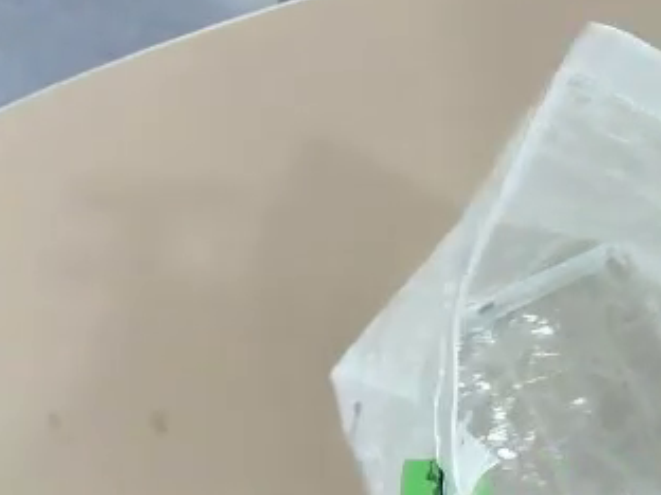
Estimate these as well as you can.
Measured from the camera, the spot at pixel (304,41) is 40.4 cm away.
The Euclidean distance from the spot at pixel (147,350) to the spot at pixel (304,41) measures 18.2 cm.
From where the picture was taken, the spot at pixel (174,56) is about 40.3 cm away.
